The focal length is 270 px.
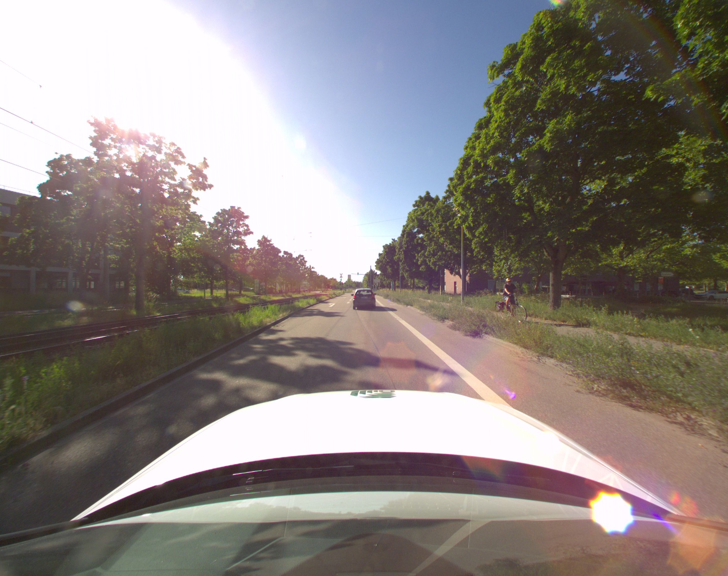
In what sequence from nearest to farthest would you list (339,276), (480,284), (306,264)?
(480,284), (306,264), (339,276)

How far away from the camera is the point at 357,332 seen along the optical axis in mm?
9510

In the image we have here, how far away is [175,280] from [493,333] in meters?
52.8

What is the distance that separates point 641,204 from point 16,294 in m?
55.9

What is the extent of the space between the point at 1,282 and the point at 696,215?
2669 inches

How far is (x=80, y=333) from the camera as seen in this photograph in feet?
35.8

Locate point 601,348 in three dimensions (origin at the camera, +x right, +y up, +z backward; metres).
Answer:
(3.86, -1.01, -4.52)

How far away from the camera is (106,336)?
9.40 meters

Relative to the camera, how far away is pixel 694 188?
8778 mm

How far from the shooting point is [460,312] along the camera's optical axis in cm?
1010

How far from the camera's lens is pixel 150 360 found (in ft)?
17.1

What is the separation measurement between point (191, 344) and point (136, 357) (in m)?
1.63

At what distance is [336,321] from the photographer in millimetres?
12855

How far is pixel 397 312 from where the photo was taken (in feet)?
55.1

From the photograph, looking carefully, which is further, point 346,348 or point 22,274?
point 22,274

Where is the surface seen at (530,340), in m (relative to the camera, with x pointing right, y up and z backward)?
(3.62, -1.19, -6.11)

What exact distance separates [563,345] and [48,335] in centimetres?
1649

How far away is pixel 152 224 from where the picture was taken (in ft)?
56.7

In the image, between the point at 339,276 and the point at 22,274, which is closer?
the point at 22,274

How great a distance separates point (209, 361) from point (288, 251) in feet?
160

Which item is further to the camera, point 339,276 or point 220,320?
point 339,276

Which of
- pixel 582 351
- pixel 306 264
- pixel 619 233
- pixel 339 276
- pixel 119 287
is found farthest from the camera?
pixel 339 276

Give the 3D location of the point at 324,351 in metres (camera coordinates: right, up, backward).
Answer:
(-1.11, -1.57, -6.73)
